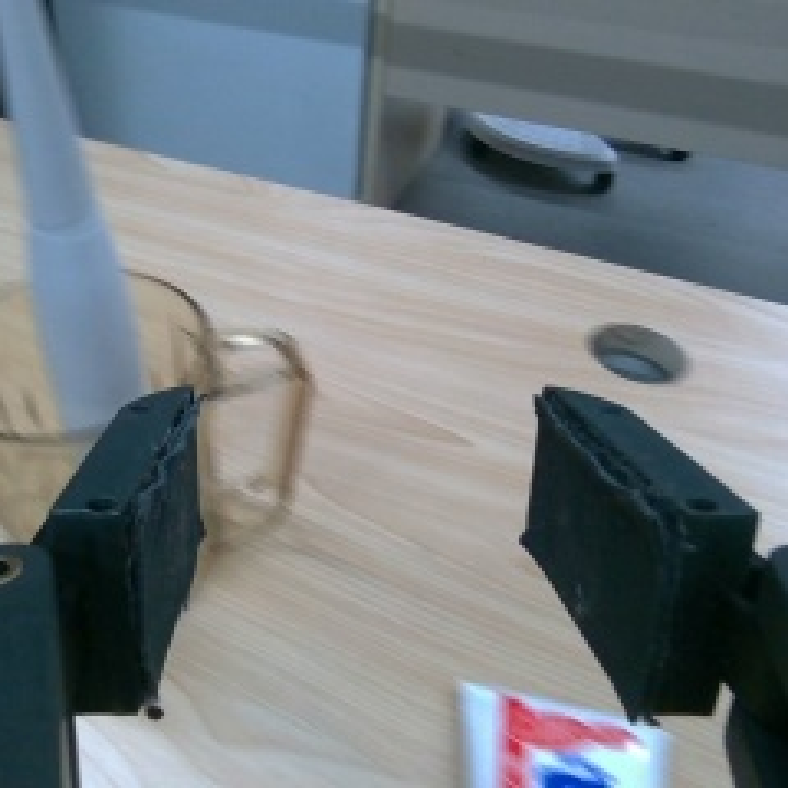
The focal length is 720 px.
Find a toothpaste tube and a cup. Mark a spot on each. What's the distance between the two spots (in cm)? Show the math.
Toothpaste tube: pixel (536, 743), depth ≈ 20.3 cm
Cup: pixel (4, 369), depth ≈ 22.0 cm
Difference across the image ≈ 19.2 cm
Depth difference = 22.0 − 20.3 = 1.7 cm
Total distance = √(difference across the image² + depth difference²) = √(19.2² + 1.7²) = 19.3 cm
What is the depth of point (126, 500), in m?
0.073
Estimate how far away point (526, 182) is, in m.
1.870
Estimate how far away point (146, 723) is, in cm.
22.4
